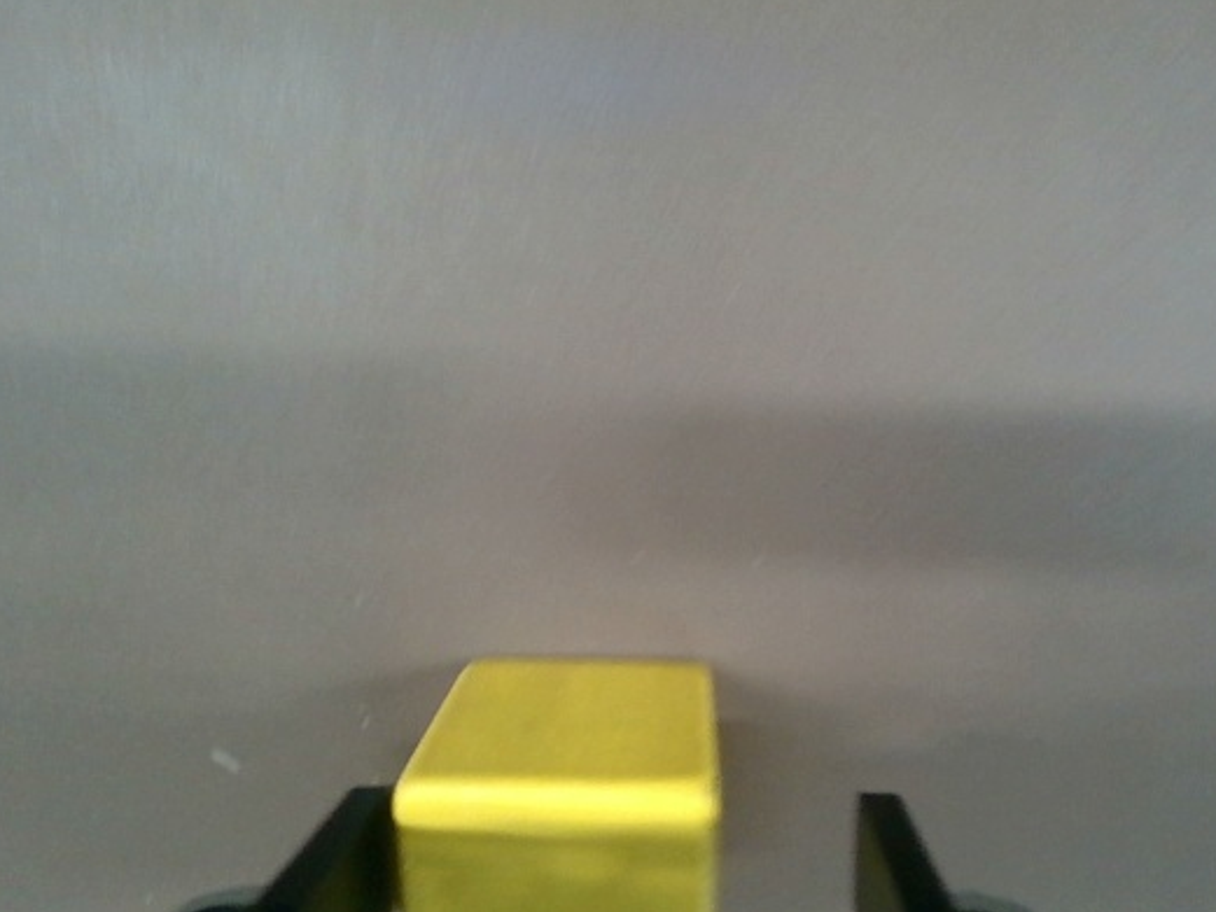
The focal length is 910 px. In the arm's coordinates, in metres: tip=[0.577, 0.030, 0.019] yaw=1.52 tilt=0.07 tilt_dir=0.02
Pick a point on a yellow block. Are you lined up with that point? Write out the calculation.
Yellow block: pixel (561, 847)
Spot straight below the gripper: (632, 826)
Error right in the image ≈ -0.010 m
Error up in the image ≈ 0.013 m, after correcting for the viewing angle (in raw pixels, the point is below the landing spot)
Image right, in the arm's axes = (cos(yaw), sin(yaw)) = (cos(1.52), sin(1.52)) = (0.051, 0.999)
Image up, in the arm's axes = (-sin(yaw), cos(yaw)) = (-0.999, 0.051)
Move = error right × image right + error up × image up = -0.010 × (0.051, 0.999) + 0.013 × (-0.999, 0.051) = (-0.013, -0.009) m
Goal = tip + move = (0.577, 0.030) + (-0.013, -0.009) = (0.564, 0.021) m
Length of the move = √((-0.013)² + (-0.009)²) = 0.016 m
Lined up (within 0.02 m)? 0.016 < 0.02, so yes
